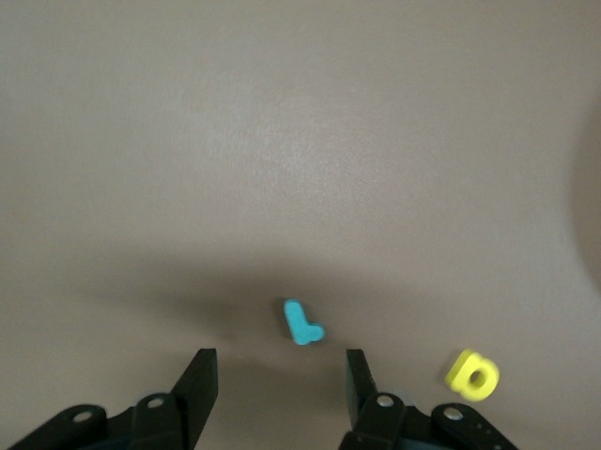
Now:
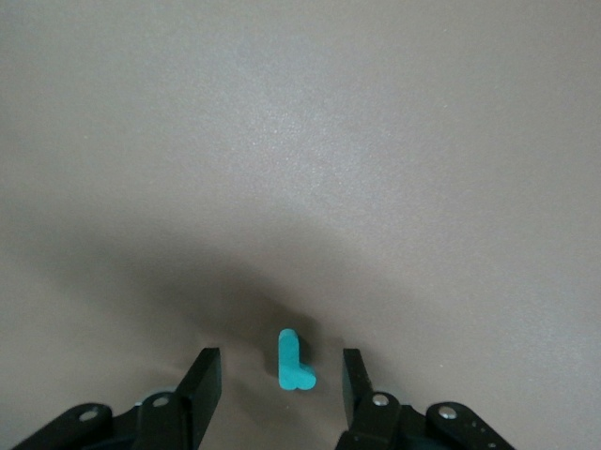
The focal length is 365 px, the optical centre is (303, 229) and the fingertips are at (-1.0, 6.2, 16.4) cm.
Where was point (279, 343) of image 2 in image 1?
[287, 310]
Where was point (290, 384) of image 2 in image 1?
[303, 340]
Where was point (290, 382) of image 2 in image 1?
[303, 338]
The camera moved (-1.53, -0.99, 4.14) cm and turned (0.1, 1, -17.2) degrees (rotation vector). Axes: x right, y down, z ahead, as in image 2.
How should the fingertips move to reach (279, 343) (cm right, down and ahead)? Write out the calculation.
Same point in image 1: (287, 310)
Lens distortion: small
Corrected for the turn = (287, 310) rotated by (-0.1, -1, 17.2) degrees = (257, 301)
Shift in y = 301 - 343 = -42 px
Pixels from centre = 301 - 229 = 72 px
Depth = (focal length * move down - pixels from centre * move ahead) / shift = (365 * (-0.99) - 72 * 4.14) / (-42) = (-361.35 - 298.08) / (-42) = -659.43 / (-42) = 15.7 cm
Right of the camera = (x - centre x) * depth / focal length = (279 - 303) * 15.7 / 365 = -1.0 cm
Down from the camera = (y - centre y) * depth / focal length = (343 - 229) * 15.7 / 365 = 4.9 cm
Offset = (right, down, depth) - fingertips = (-1.0, 4.9, 15.7) - (-1.0, 6.2, 16.4) = (0.0, -1.3, -0.7) cm
Is that point where the fingertips would close? maybe
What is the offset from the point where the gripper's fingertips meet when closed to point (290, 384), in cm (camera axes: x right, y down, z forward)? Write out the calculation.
Same point in image 1: (303, 340)
Lens distortion: small
Corrected for the turn = (303, 340) rotated by (-0.1, -1, 17.2) degrees = (264, 335)
Shift in y = 335 - 384 = -49 px
Pixels from centre = 335 - 229 = 106 px
Depth = (focal length * move down - pixels from centre * move ahead) / shift = (365 * (-0.99) - 106 * 4.14) / (-49) = (-361.35 - 438.84) / (-49) = -800.19 / (-49) = 16.3 cm
Right of the camera = (x - centre x) * depth / focal length = (290 - 303) * 16.3 / 365 = -0.6 cm
Down from the camera = (y - centre y) * depth / focal length = (384 - 229) * 16.3 / 365 = 6.9 cm
Offset = (right, down, depth) - fingertips = (-0.6, 6.9, 16.3) - (-1.0, 6.2, 16.4) = (0.4, 0.7, -0.1) cm
Is that point where the fingertips would close? yes
